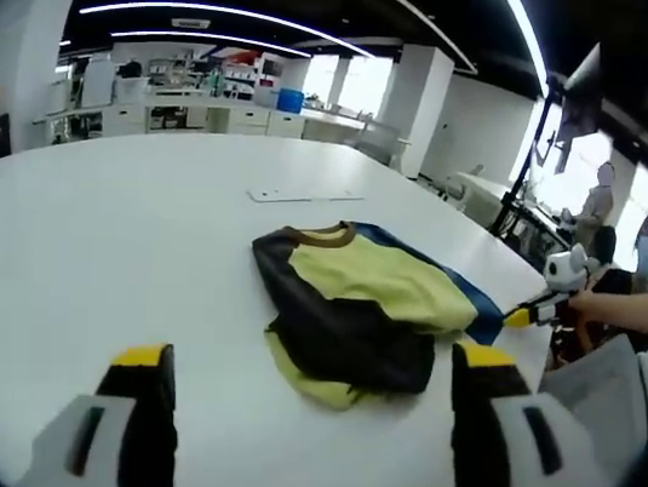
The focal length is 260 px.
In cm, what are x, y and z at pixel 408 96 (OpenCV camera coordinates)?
(148.2, -250.5, 369.3)

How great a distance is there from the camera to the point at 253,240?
1.190 ft

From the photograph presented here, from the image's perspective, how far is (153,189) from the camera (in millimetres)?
413

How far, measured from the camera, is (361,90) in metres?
4.990

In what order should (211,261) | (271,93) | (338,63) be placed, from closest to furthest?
(211,261) < (271,93) < (338,63)

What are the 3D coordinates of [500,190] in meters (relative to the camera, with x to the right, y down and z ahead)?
(1.996, -0.581, 2.332)

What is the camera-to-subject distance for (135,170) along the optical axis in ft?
1.519

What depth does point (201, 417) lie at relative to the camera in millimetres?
150

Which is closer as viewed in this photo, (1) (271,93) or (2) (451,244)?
(2) (451,244)

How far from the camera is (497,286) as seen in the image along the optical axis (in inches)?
18.35

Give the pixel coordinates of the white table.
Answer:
(70,247)

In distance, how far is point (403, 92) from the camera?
147.30 inches

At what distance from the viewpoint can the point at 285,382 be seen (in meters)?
0.205

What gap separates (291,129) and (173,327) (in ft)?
8.262

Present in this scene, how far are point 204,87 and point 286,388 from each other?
610.7cm

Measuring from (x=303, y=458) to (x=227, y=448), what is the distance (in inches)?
2.33

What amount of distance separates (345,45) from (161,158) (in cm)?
557.3

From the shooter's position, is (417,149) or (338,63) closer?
(417,149)
